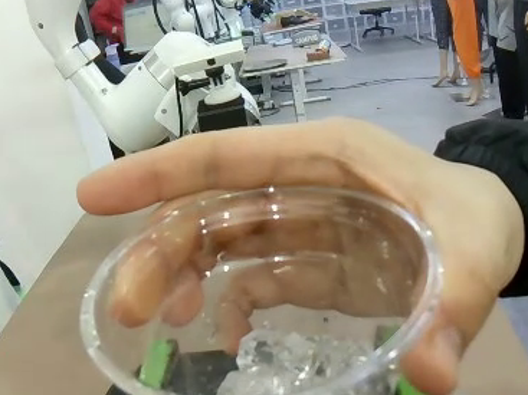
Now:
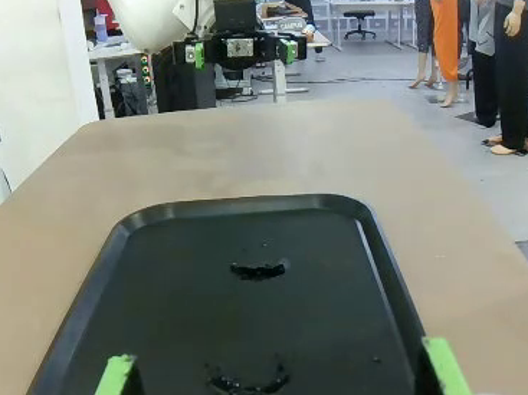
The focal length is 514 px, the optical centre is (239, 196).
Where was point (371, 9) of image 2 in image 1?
[387, 5]
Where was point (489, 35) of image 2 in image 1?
[510, 29]
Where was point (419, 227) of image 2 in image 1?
hidden
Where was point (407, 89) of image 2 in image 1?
[431, 88]
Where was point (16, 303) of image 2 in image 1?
out of view
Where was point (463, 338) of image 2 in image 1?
out of view
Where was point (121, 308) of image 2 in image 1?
out of view
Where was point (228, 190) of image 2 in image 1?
hidden
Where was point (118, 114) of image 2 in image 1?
hidden
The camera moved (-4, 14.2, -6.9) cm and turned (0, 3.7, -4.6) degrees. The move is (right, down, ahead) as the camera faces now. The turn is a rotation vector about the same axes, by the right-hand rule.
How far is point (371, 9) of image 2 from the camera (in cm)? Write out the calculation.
Match in image 1: (387, 5)
Lens distortion: too large to triangulate
Estimated depth ≈ 558.6 cm
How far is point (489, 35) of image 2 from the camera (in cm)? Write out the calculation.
Match in image 1: (510, 29)
Lens distortion: too large to triangulate
Estimated depth ≈ 311.7 cm
